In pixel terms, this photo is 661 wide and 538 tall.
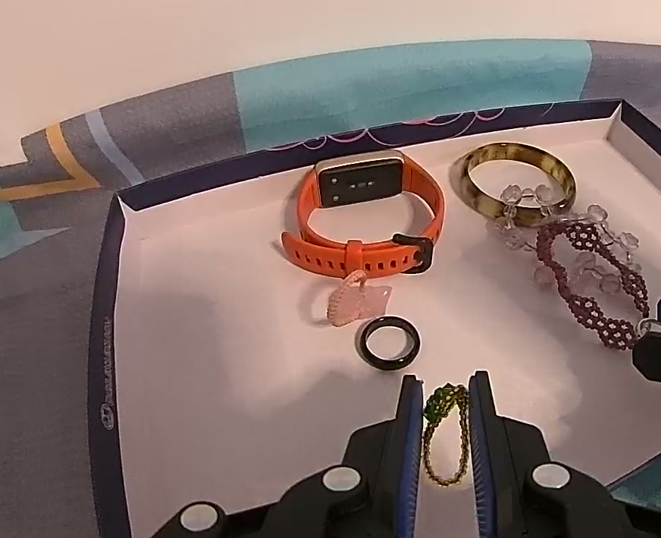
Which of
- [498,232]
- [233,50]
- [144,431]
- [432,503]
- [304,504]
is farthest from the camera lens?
[233,50]

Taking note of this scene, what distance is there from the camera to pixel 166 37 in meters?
0.238

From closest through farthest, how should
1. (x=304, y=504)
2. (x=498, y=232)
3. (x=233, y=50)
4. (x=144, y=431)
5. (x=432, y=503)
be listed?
1. (x=304, y=504)
2. (x=432, y=503)
3. (x=144, y=431)
4. (x=498, y=232)
5. (x=233, y=50)

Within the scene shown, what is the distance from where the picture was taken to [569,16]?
273 mm

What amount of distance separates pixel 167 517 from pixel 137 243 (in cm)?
12.9

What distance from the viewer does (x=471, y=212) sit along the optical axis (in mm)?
215

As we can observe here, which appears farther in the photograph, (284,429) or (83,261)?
(83,261)

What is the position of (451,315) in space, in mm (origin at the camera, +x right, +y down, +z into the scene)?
(47, 18, 178)

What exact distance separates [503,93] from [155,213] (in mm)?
231

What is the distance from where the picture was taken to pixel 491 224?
20.9 centimetres

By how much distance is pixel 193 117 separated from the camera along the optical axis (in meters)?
0.253

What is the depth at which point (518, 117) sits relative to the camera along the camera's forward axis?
23.2 cm

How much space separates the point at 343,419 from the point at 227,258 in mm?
92

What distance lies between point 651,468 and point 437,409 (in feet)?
0.279

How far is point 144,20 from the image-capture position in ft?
0.743

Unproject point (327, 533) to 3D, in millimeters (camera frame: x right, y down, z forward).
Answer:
(-3, 44, 69)

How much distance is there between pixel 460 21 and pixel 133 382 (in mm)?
277

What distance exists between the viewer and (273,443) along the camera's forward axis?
0.150m

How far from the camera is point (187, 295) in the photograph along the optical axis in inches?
7.74

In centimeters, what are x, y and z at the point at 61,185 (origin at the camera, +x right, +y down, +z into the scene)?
(-17.4, -5.0, 25.7)

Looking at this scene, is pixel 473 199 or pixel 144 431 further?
pixel 473 199

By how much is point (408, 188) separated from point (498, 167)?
0.059m
